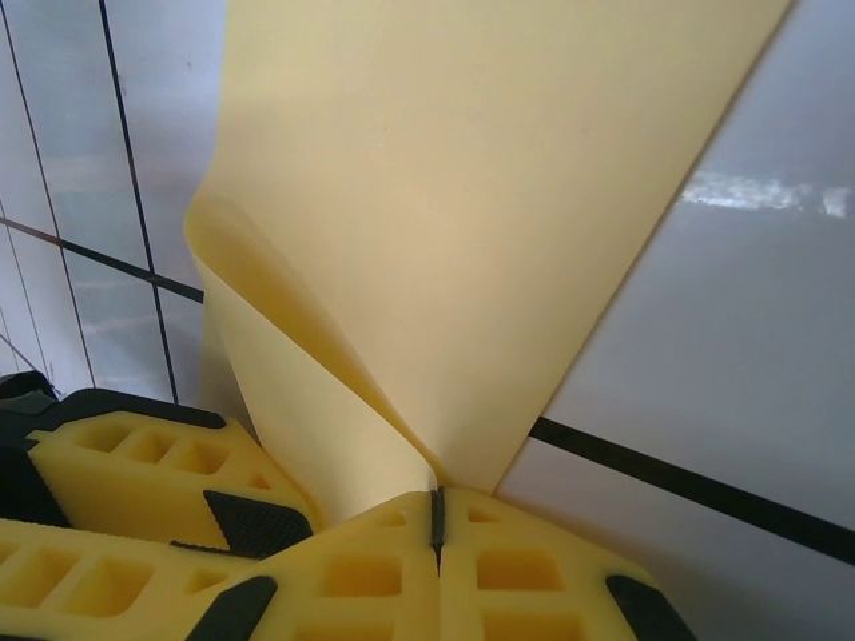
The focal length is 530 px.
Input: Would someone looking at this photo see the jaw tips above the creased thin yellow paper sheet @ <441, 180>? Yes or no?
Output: no
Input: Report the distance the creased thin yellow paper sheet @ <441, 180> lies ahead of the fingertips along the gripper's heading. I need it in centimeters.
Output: approximately 1.3 centimeters
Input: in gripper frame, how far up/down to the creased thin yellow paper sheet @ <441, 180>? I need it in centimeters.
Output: 5.6 centimeters up
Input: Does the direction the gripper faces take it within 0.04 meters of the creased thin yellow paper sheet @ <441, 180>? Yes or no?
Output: no
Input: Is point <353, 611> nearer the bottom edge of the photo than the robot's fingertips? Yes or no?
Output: yes
